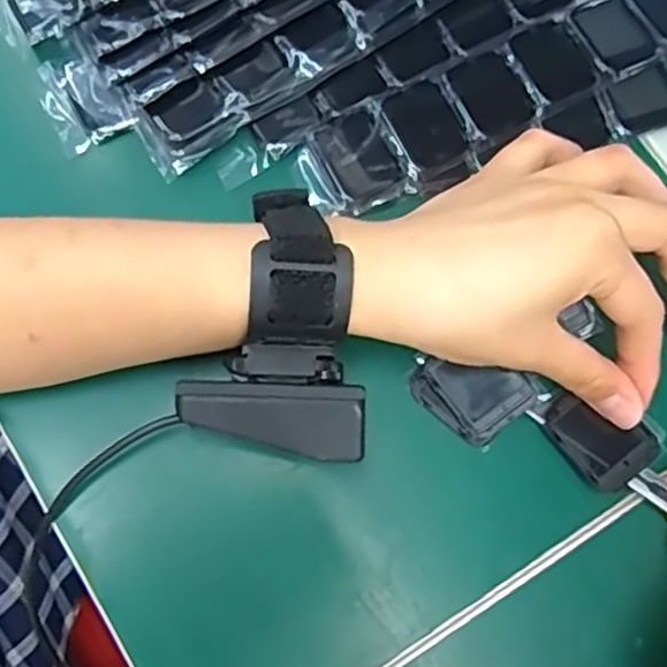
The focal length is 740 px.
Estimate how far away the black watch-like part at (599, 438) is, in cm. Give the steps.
Edge pixels: (561, 393), (634, 478)
True size: about 4.5 cm
Apparent size = sqrt((634 - 561)^2 + (478 - 393)^2) = 112 px
Depth = focal length * true size / apparent size = 740 * 4.5 / 112 = 29.7 cm
